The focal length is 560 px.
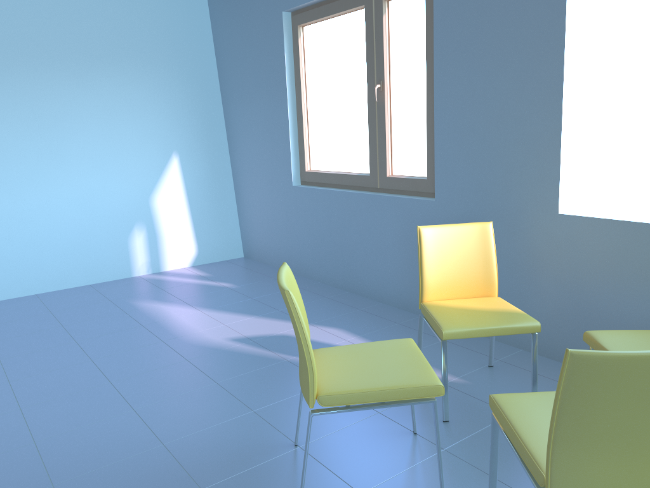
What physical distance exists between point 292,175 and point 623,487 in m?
3.41

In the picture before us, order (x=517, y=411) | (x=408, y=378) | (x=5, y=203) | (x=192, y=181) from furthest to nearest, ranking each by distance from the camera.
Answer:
1. (x=192, y=181)
2. (x=5, y=203)
3. (x=408, y=378)
4. (x=517, y=411)

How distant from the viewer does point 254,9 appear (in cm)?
438

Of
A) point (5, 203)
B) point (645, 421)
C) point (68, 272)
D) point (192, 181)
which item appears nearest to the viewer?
point (645, 421)

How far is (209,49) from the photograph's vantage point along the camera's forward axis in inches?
197

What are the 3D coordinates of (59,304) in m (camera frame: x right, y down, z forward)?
(-1.89, 0.43, 4.01)

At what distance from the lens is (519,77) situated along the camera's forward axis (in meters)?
2.62

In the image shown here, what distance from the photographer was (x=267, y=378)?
266 cm

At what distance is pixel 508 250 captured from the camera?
282 cm

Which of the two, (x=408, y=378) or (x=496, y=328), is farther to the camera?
(x=496, y=328)

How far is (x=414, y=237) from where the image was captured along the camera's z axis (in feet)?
11.0

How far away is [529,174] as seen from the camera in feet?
8.72

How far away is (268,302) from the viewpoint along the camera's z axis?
3.82 metres

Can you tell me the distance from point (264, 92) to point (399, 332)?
2322 mm

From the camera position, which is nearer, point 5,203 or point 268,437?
point 268,437

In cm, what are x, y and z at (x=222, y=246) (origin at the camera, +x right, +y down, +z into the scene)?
(-93, 3, 509)

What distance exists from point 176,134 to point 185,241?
36.2 inches

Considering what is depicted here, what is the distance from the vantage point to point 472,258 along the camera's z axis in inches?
98.7

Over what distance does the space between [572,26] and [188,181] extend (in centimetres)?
337

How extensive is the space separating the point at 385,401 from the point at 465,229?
3.50 feet

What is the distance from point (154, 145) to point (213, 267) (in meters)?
1.14

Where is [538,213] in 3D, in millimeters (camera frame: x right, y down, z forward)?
(1006, -142, 2650)

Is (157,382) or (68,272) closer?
(157,382)
